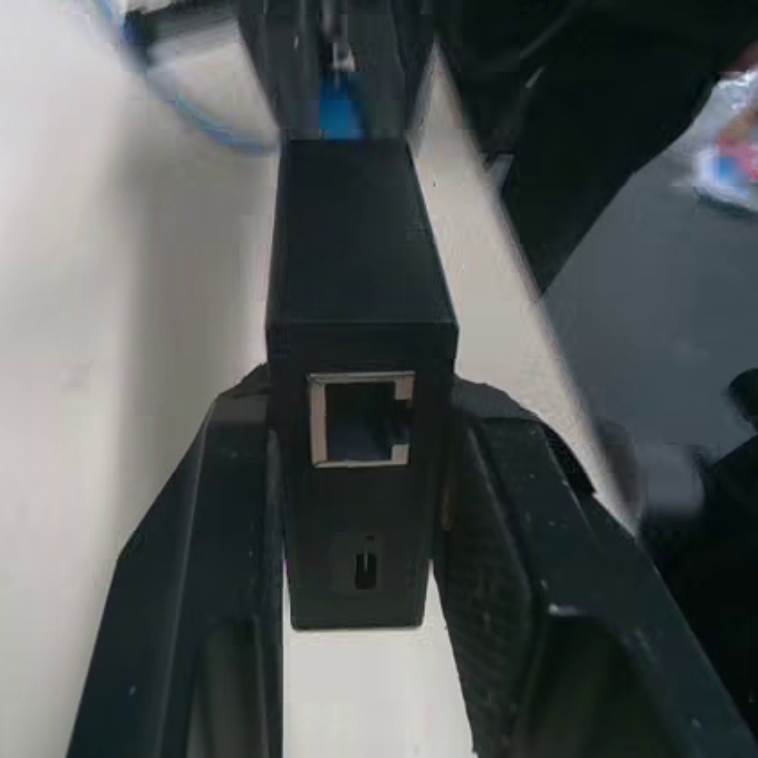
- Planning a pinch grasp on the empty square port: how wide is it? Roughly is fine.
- 1 cm
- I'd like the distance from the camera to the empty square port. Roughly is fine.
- 8 cm
